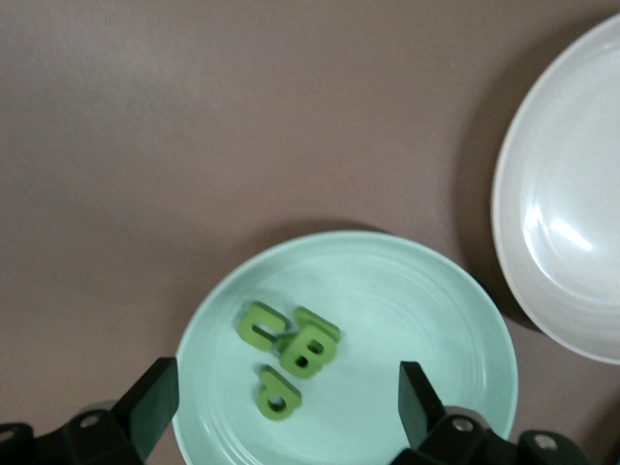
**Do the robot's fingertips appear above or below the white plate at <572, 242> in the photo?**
below

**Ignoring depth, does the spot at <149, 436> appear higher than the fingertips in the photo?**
no

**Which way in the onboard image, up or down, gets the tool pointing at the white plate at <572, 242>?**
up

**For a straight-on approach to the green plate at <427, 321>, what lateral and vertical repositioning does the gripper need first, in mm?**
80 mm to the right and 5 mm up

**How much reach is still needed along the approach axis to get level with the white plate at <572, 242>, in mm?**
65 mm

